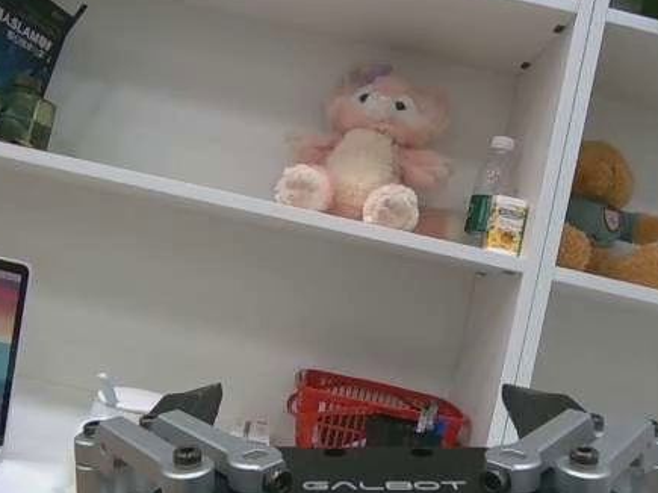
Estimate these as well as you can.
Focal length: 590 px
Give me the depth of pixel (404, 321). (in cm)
Close to 98.4 centimetres.
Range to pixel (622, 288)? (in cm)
Roughly 75.1 centimetres.
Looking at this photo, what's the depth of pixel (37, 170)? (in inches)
Depth: 32.6 inches.
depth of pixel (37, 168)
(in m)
I'd say 0.802 metres.
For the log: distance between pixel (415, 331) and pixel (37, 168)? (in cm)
Estimated: 62.0 centimetres.
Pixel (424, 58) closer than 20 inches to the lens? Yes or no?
No.
